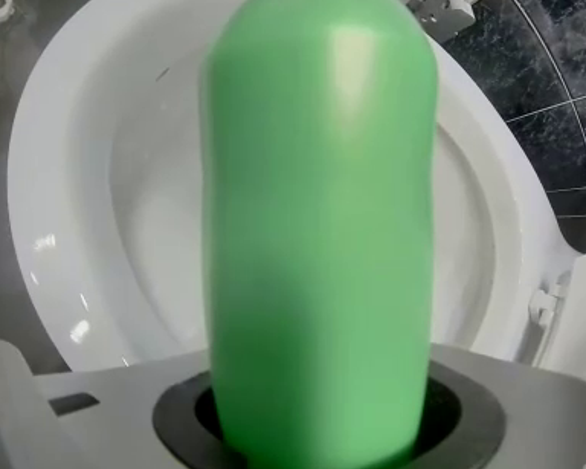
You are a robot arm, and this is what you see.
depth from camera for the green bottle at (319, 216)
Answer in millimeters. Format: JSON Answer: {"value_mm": 45}
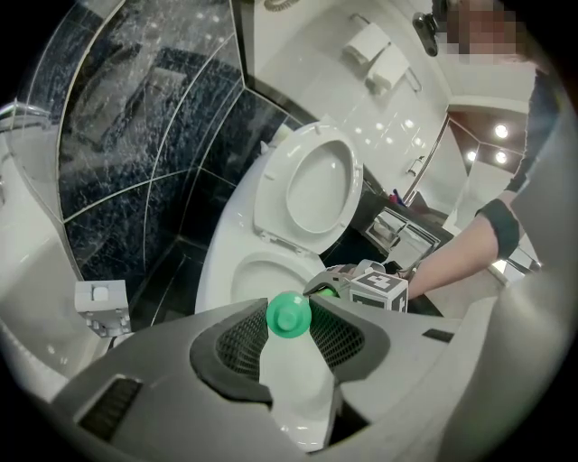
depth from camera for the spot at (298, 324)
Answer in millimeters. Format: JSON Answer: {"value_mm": 95}
